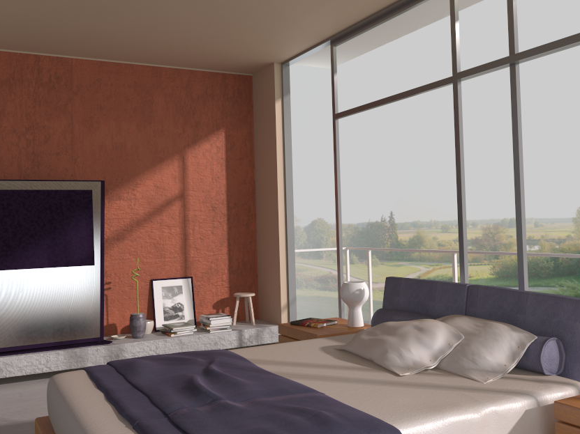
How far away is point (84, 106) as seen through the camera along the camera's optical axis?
21.0 ft

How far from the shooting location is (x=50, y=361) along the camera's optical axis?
5.65m

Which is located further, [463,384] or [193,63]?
[193,63]

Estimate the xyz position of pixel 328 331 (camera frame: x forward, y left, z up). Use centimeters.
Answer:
(456, -28, -85)

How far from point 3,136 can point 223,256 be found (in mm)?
2588

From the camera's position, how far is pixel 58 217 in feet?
19.2

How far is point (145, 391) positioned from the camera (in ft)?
9.67

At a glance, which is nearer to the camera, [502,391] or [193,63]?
[502,391]

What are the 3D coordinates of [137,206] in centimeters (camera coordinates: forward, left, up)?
(663, 163, 11)

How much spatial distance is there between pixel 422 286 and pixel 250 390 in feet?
5.70

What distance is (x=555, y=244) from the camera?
72.4 feet

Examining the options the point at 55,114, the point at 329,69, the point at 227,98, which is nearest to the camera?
the point at 55,114

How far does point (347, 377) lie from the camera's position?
3.17 metres

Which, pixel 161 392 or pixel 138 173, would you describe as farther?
pixel 138 173

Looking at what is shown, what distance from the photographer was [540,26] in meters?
22.2

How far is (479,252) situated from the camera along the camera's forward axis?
5.32m

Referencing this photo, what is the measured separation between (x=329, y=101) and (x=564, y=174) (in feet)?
29.6

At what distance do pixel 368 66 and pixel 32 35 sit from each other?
750 inches

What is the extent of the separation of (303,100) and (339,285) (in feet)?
61.5

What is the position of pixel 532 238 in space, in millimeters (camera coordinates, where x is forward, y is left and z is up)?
(22230, -8758, -779)

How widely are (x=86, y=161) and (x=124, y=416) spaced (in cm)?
429

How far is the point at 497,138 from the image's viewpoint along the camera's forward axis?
22496mm

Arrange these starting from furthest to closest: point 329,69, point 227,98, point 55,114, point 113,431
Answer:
point 329,69 → point 227,98 → point 55,114 → point 113,431
